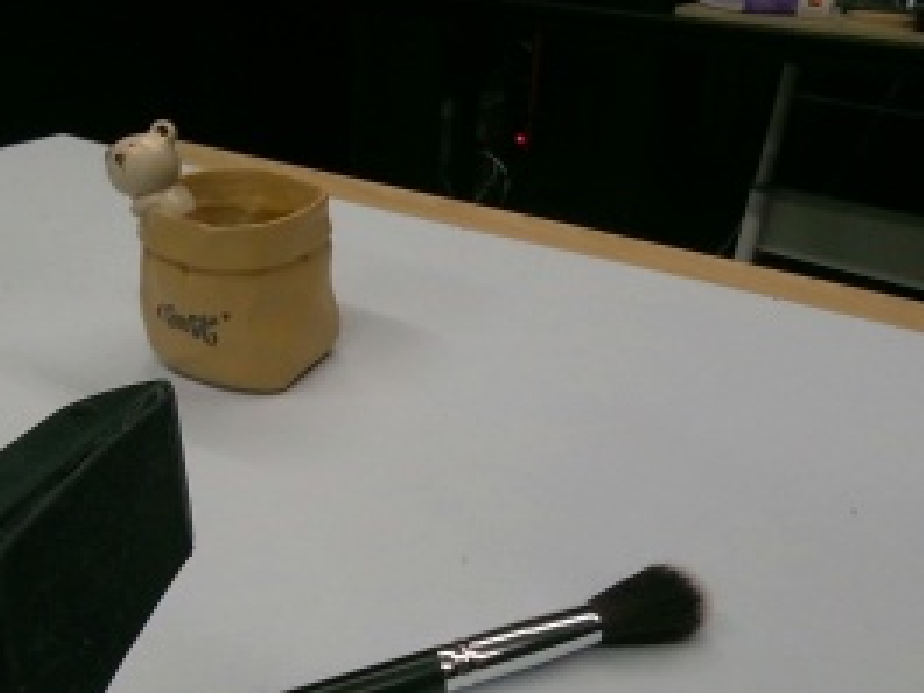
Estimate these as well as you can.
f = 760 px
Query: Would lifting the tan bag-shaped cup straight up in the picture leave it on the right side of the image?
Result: no
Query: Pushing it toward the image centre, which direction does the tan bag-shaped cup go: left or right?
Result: right
